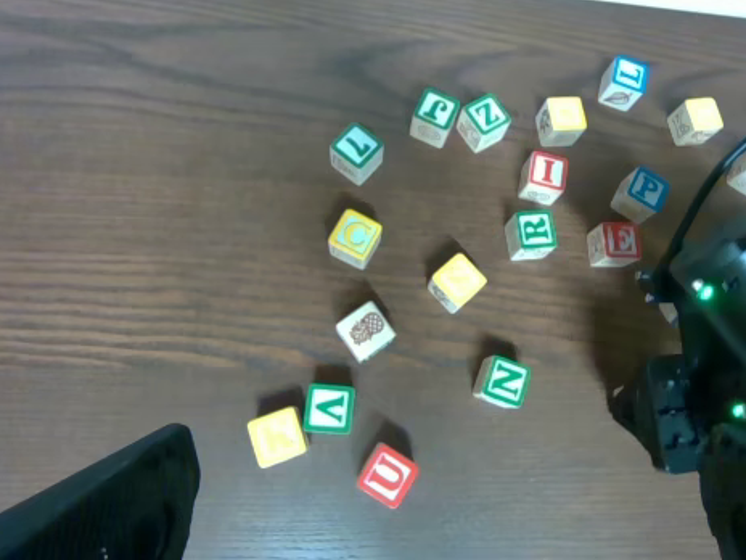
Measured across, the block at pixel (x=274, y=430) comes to 30 millimeters.
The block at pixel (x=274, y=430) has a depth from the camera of 333 millimeters.
